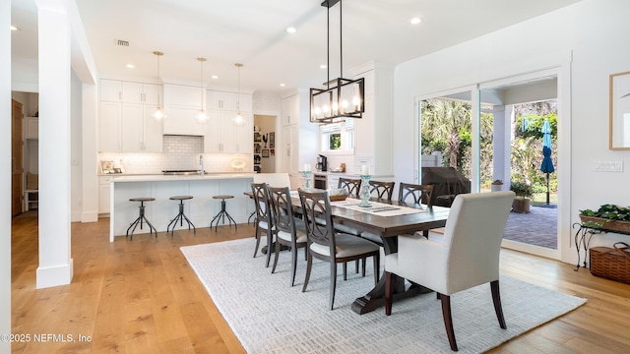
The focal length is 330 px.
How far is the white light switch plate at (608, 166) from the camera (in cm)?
343.4
